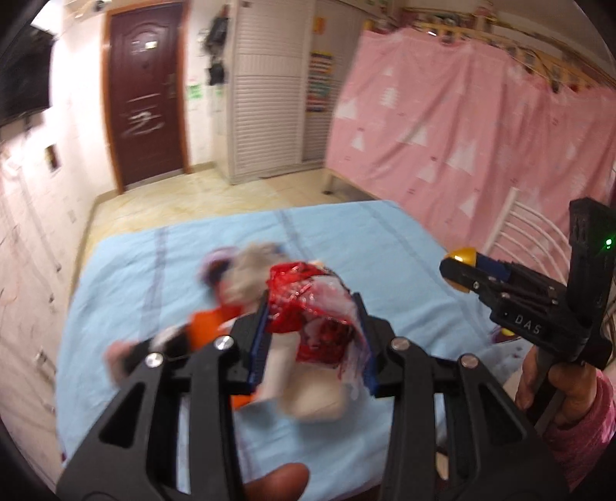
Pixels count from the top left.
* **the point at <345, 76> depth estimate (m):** 2.15
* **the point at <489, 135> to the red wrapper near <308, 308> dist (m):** 1.46
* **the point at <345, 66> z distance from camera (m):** 2.07
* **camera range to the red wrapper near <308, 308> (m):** 0.09
